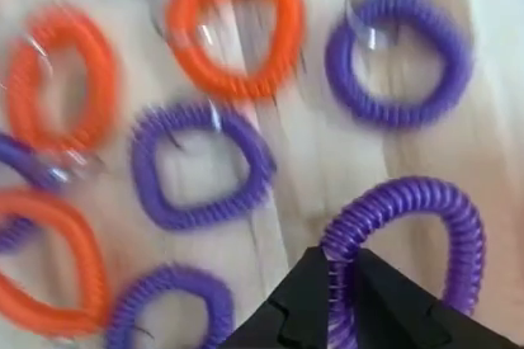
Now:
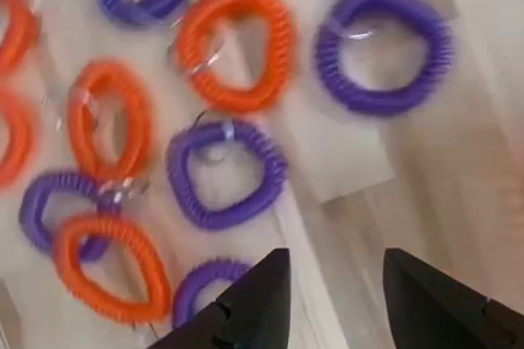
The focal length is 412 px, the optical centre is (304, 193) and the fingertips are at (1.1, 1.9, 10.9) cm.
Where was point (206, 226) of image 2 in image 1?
[166, 225]
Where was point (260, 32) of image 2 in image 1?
[268, 16]
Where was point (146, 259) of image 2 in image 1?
[85, 256]
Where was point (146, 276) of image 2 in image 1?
[81, 276]
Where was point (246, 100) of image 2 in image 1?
[240, 86]
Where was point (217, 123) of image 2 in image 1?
[201, 106]
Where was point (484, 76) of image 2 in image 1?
[492, 107]
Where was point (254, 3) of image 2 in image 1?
out of view
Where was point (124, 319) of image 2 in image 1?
[41, 328]
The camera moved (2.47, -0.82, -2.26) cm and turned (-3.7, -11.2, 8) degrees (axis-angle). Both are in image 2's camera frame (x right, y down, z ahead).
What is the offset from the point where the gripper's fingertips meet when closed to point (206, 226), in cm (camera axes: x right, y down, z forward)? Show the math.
Match in image 1: (166, 225)
Lens distortion: small
Without the rotation = (166, 225) rotated by (3.7, 11.2, -8) degrees = (255, 210)
Parallax in x = 255 - 206 = 49 px
Pixels from centre = 255 - 304 = -49 px
Depth = (focal length × move right - pixels from centre × move ahead) / parallax = (412 × 2.47 - (-49) × (-2.26)) / 49 = (1017.64 - 110.74) / 49 = 906.9 / 49 = 18.5 cm
Right of the camera = (x - centre x) × depth / focal length = (206 - 304) × 18.5 / 412 = -4.4 cm
Down from the camera = (y - centre y) × depth / focal length = (226 - 193) × 18.5 / 412 = 1.5 cm
From the fingertips = (right, down, depth) - fingertips = (-4.4, 1.5, 18.5) - (1.1, 1.9, 10.9) = (-5.5, -0.4, 7.6) cm
Between the fingers? no
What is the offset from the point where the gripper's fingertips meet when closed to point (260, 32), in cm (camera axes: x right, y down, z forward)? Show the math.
Match in image 1: (268, 16)
Lens distortion: small
Without the rotation = (268, 16) rotated by (3.7, 11.2, -8) degrees = (322, -14)
Parallax in x = 322 - 260 = 62 px
Pixels from centre = 322 - 304 = 18 px
Depth = (focal length × move right - pixels from centre × move ahead) / parallax = (412 × 2.47 - 18 × (-2.26)) / 62 = (1017.64 - (-40.68)) / 62 = 1058.32 / 62 = 17.1 cm
Right of the camera = (x - centre x) × depth / focal length = (260 - 304) × 17.1 / 412 = -1.8 cm
Down from the camera = (y - centre y) × depth / focal length = (32 - 193) × 17.1 / 412 = -6.7 cm
From the fingertips = (right, down, depth) - fingertips = (-1.8, -6.7, 17.1) - (1.1, 1.9, 10.9) = (-2.9, -8.6, 6.2) cm
Between the fingers? no
